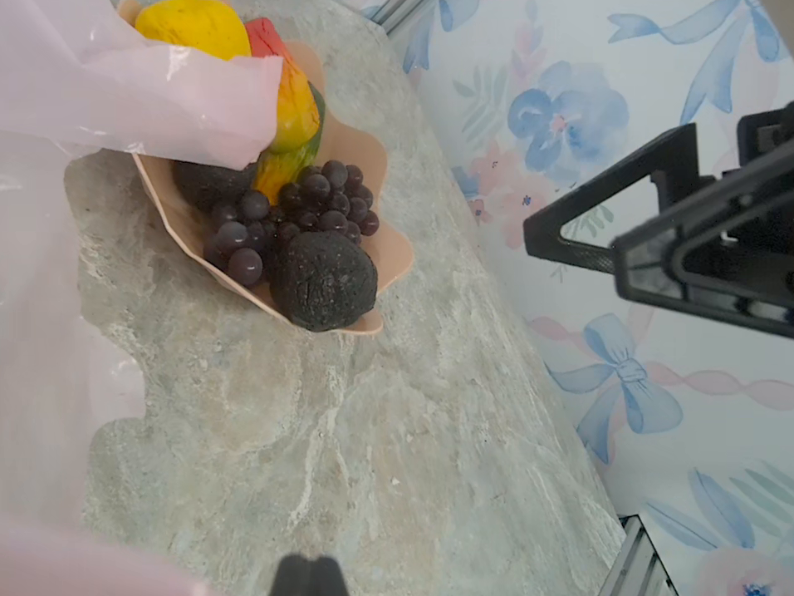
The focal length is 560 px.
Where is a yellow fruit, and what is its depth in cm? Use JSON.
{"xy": [192, 21], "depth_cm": 31.3}
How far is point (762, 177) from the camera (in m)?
0.142
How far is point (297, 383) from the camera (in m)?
0.385
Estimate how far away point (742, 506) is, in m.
0.633
